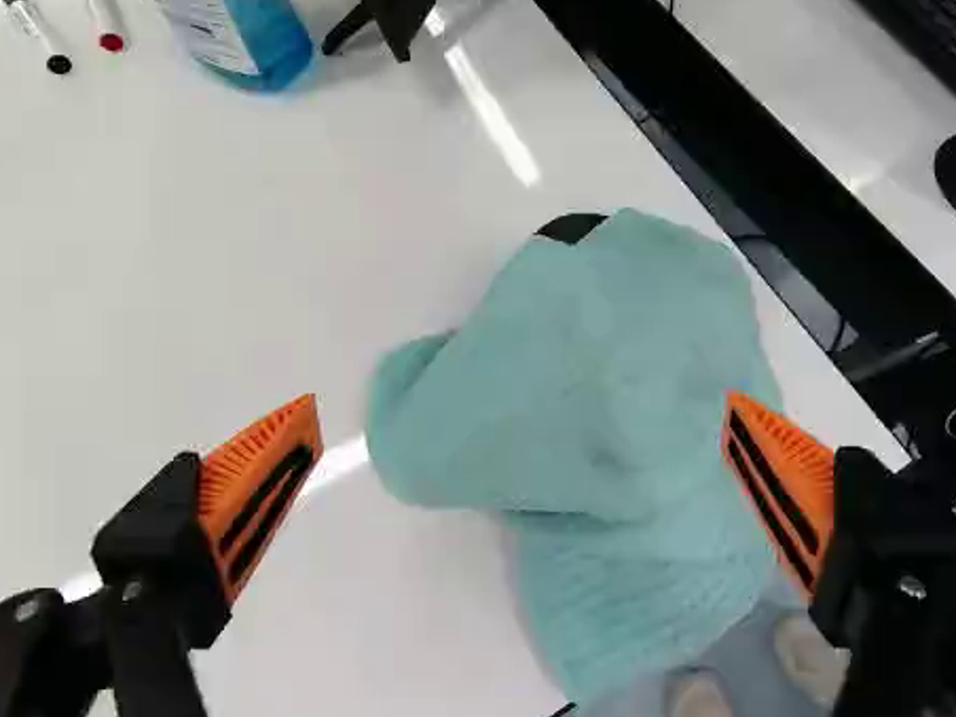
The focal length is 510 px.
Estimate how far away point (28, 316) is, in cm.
31.6
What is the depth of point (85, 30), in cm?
41.5
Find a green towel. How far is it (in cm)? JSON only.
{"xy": [563, 413], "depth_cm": 24.2}
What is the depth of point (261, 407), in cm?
29.4
